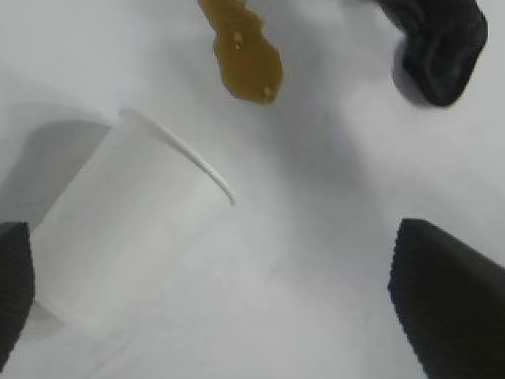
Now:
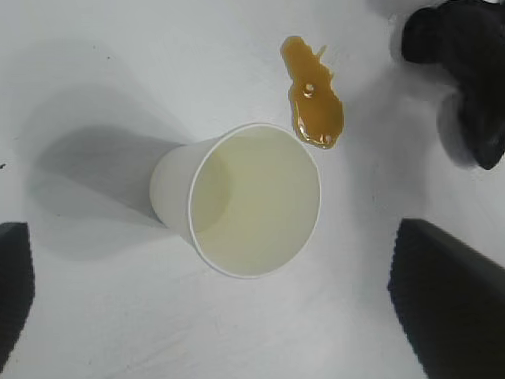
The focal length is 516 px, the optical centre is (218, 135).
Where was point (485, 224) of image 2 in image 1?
[457, 162]
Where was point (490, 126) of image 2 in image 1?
[446, 54]
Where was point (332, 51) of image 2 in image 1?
out of view
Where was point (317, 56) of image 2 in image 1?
[242, 1]
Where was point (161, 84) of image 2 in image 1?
[55, 54]
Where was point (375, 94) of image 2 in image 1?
[315, 36]
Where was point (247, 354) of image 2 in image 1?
[208, 347]
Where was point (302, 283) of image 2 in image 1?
[261, 258]
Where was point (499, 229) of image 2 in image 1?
[473, 165]
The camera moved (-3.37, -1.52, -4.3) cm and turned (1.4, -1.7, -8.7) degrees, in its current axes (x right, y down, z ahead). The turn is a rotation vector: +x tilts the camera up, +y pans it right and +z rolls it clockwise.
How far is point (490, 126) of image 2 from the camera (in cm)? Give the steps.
Same point in image 1: (446, 54)
Lens distortion: small
Corrected for the turn = (446, 54) rotated by (-1.4, 1.7, 8.7) degrees = (473, 103)
Shift in y = 103 − 126 = -23 px
Pixels from centre = 103 − 135 = -32 px
Depth = (focal length × move down − pixels from centre × move ahead) ÷ shift = (516 × (-1.52) − (-32) × (-4.3)) ÷ (-23) = (-784.32 − 137.6) ÷ (-23) = -921.92 ÷ (-23) = 40.1 cm
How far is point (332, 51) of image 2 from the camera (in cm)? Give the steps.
Same point in image 1: out of view, so can't triangulate
Depth by eye ≈ 36.6 cm
